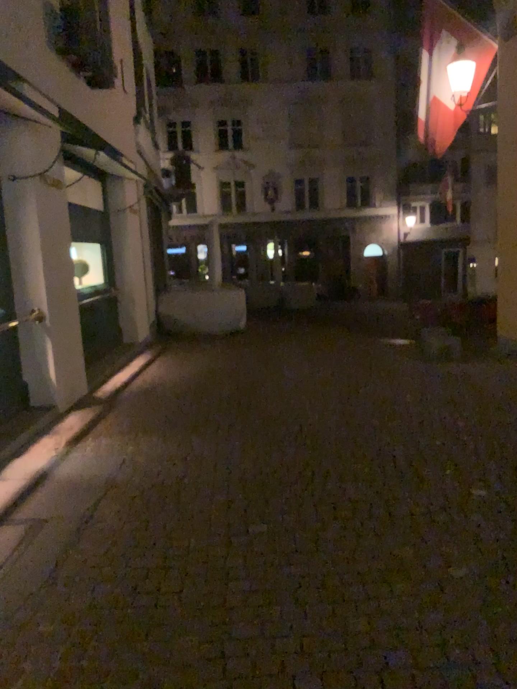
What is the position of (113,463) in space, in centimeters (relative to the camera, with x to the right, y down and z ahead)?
(-105, 91, 420)

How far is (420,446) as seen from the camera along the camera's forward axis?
4359 mm

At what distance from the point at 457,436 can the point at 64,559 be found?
307 centimetres

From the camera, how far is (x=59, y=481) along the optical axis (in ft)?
12.6

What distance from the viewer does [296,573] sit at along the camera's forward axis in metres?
2.72

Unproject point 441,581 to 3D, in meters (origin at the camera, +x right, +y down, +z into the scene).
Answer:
(0.83, 1.10, 2.60)

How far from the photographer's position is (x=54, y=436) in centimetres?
482

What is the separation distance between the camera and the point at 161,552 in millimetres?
2941

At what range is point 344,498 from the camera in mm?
3531

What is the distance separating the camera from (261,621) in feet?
7.80

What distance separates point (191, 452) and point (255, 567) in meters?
1.75

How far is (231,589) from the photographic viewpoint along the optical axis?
2609 mm

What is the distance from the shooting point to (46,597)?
254 centimetres

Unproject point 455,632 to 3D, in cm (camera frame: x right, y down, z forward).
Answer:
(77, 116, 227)

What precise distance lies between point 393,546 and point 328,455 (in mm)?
1379

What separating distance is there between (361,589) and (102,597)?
3.75 ft
